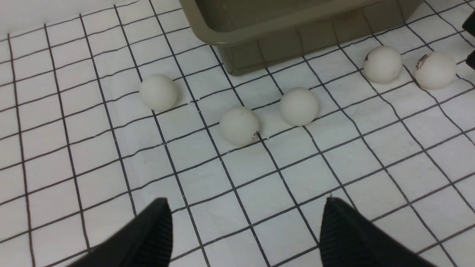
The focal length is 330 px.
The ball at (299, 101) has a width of 4 centimeters.
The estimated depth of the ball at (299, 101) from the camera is 34 centimeters.
